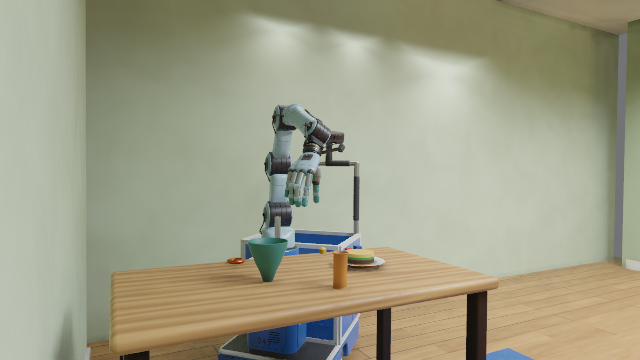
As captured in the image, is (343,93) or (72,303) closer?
(72,303)

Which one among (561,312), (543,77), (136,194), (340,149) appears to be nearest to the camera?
(340,149)

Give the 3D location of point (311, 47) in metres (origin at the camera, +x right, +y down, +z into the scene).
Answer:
(-0.065, -1.006, 3.098)

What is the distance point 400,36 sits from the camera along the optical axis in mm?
3474

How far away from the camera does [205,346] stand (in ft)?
7.986

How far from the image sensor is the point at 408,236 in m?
3.561

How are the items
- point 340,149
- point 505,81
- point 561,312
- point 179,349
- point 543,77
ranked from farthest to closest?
point 543,77, point 505,81, point 561,312, point 179,349, point 340,149

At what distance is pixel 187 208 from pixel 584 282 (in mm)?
3738

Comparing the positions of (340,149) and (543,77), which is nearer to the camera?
(340,149)

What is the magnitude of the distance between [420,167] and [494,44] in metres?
1.516

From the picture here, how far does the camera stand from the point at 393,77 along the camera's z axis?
3451 millimetres

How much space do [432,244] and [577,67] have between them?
279.9 cm

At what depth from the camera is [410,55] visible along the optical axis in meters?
3.527

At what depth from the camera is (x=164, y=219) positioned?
264.8cm

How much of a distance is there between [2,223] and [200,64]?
94.07 inches

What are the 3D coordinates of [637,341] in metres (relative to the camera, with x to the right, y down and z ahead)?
(1.993, 1.014, 2.562)

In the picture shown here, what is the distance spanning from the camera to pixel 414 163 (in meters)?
3.573

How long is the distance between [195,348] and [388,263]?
1.522 m

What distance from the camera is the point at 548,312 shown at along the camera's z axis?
3.083 m

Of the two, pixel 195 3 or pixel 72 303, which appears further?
pixel 195 3

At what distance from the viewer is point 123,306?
0.982 metres

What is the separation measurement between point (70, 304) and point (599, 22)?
552.4 centimetres

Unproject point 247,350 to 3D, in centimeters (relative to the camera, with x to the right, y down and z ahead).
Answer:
(-35.1, 82.4, 197.3)
